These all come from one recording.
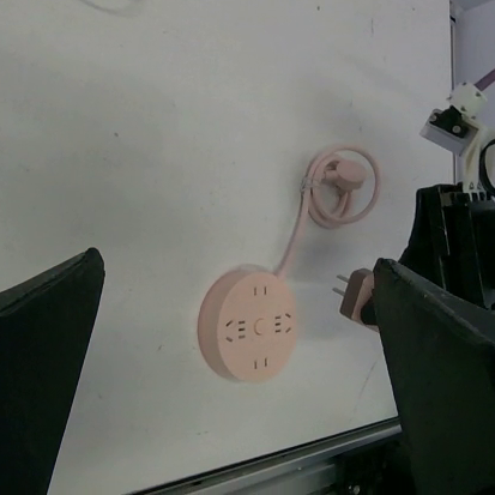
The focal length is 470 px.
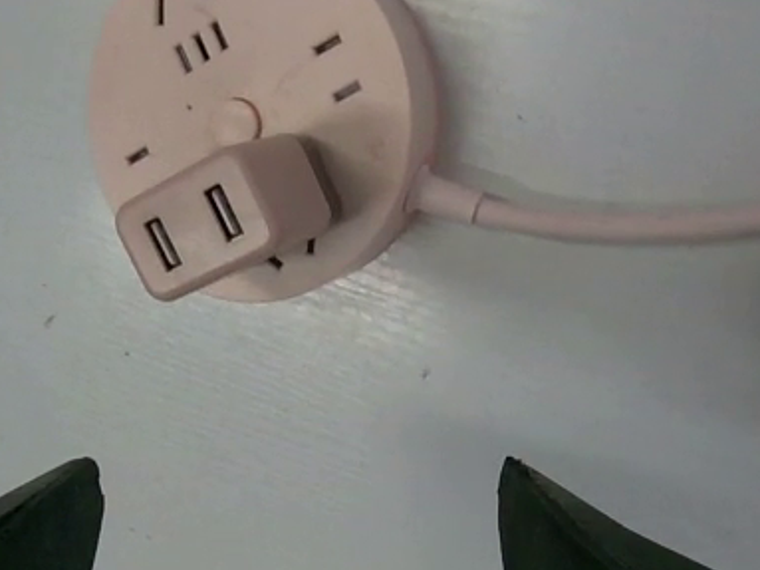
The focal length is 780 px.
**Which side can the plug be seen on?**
left

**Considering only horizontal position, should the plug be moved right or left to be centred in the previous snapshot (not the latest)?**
left

